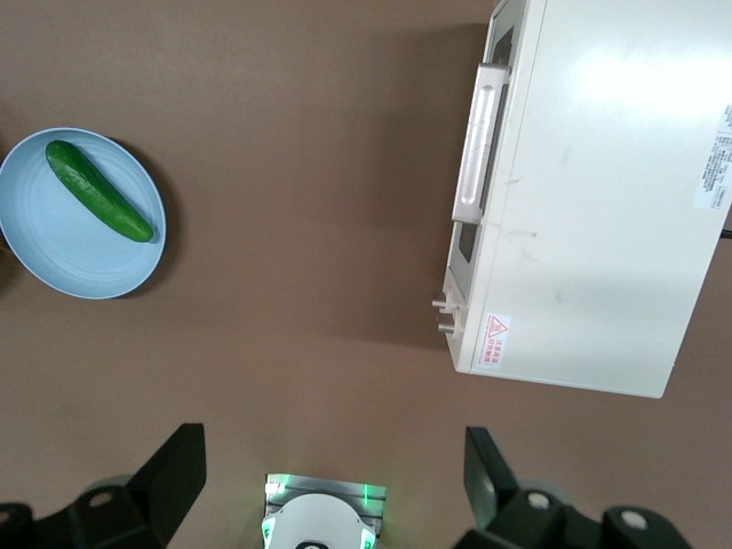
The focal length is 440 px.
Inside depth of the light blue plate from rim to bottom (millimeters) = 20
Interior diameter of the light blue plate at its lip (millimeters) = 209
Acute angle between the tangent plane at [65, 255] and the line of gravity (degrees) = 82
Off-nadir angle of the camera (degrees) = 16
